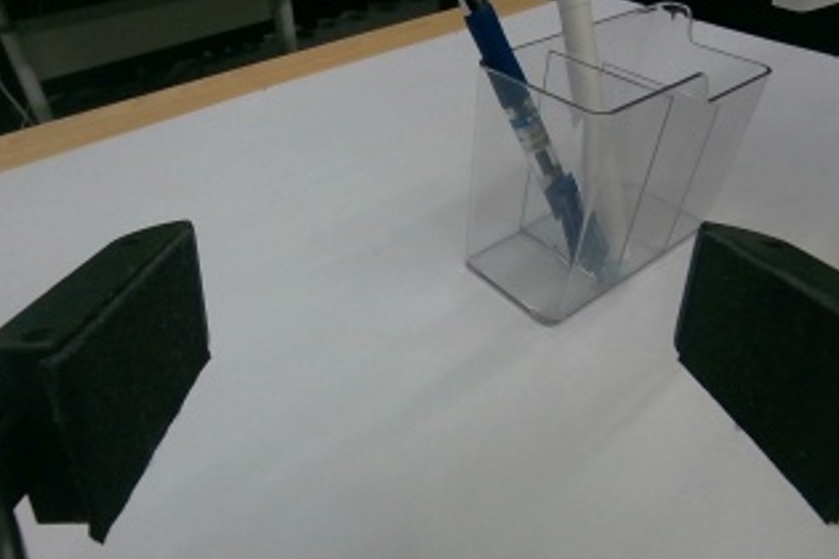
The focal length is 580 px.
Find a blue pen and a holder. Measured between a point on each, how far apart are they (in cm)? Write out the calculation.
Blue pen: pixel (499, 57), depth ≈ 22.0 cm
Holder: pixel (659, 137), depth ≈ 22.1 cm
Difference across the image ≈ 6.8 cm
Depth difference = 22.1 − 22.0 = 0.1 cm
Total distance = √(difference across the image² + depth difference²) = √(6.8² + 0.1²) = 6.8 cm
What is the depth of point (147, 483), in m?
0.207
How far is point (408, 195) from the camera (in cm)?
34.0
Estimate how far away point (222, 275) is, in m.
0.290
